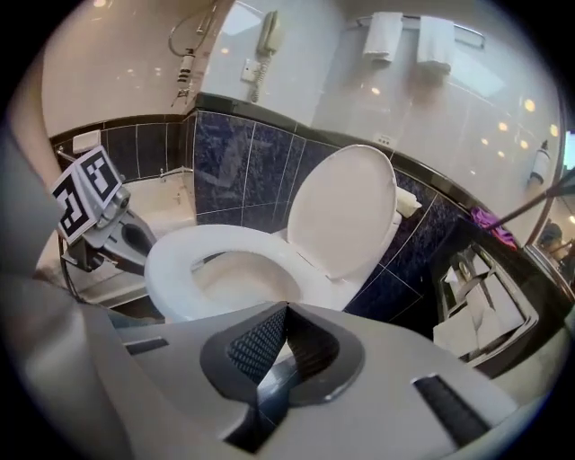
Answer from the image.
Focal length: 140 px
What's the depth to the surface at (224, 197), in meters? Reply in plain English. Roughly 0.578 meters from the viewpoint.
Estimate the camera's range to the surface at (397, 287). Measure in meters. Reply in plain English. It's roughly 0.520 meters from the lens.
How far does the surface at (188, 221) lie from the point of view of this shot, in meters? Reply in plain English. The camera is 0.556 meters from the surface at (188, 221).
Please give distance of the surface at (351, 258) from the lid at pixel (347, 211). Measure in meters. Reply in plain English. I get 0.151 meters.
From where this photo was taken, how far away is the surface at (295, 219), in meters? Reply in plain English. About 0.541 meters.
Pick the nearer of the surface at (201, 218) and the lid at pixel (347, 211). Reply in plain English. Going with the lid at pixel (347, 211).
